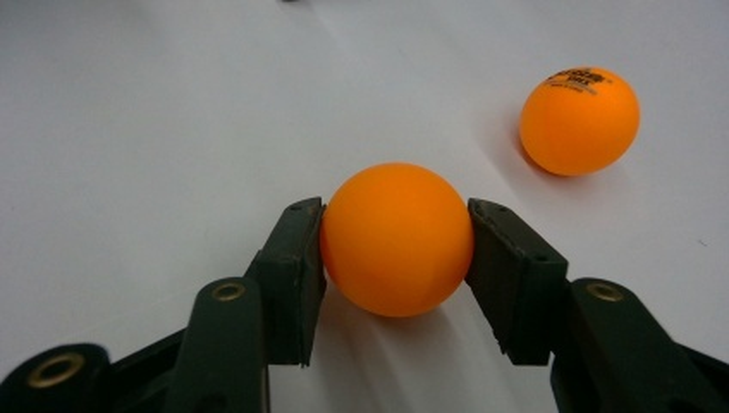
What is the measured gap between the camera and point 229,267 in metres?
0.12

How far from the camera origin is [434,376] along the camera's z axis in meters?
0.11

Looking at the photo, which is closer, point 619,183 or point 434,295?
point 434,295

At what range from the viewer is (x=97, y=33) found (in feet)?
0.50

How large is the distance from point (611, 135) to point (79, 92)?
0.19 m

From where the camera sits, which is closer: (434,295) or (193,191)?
(434,295)

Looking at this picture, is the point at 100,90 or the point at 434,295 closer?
the point at 434,295

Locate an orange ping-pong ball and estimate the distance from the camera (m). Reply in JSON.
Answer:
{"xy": [396, 238], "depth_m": 0.071}

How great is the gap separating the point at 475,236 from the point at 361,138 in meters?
0.08

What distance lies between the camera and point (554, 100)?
130 millimetres

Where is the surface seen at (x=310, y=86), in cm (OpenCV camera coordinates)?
(-2.2, -5.0, 15.6)

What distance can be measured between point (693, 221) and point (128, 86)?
9.10 inches

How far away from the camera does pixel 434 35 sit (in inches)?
7.24

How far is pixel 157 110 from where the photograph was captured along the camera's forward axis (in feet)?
0.46

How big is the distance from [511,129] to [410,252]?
11.3 cm

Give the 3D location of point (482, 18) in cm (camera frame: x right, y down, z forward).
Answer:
(6.3, -9.9, 19.7)

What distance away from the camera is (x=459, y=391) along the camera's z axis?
10.8 centimetres

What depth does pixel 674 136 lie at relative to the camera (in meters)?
0.17
